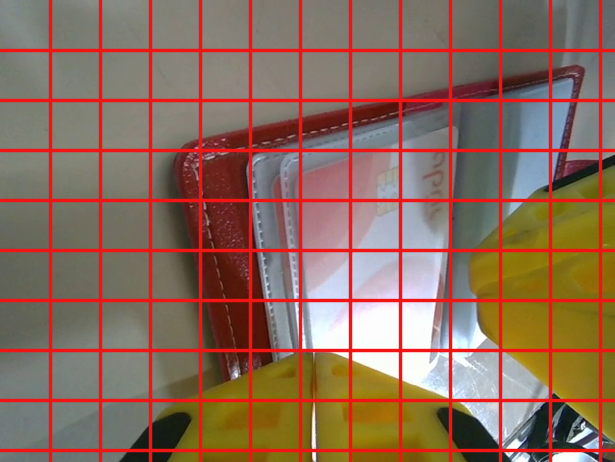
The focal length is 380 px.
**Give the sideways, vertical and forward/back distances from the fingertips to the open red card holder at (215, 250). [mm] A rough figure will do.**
Left: 19 millimetres, up: 37 millimetres and back: 6 millimetres

